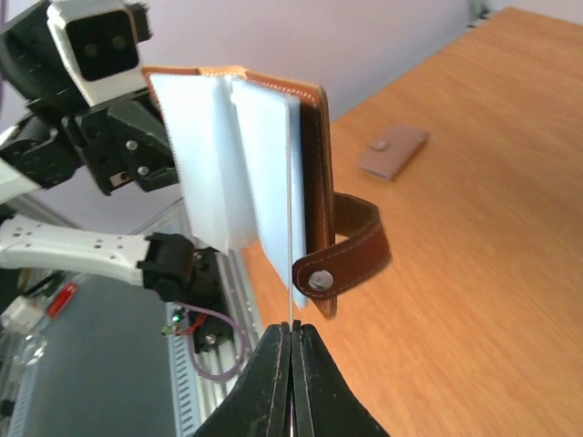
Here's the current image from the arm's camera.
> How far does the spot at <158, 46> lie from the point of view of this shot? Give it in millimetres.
~638 millimetres
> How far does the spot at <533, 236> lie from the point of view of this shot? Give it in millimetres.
~432 millimetres
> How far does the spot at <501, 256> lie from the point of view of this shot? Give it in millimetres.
~437 millimetres
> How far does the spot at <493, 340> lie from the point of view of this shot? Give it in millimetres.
~389 millimetres
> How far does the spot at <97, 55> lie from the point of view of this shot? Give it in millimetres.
~228 millimetres
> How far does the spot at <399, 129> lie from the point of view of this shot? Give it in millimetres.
~623 millimetres
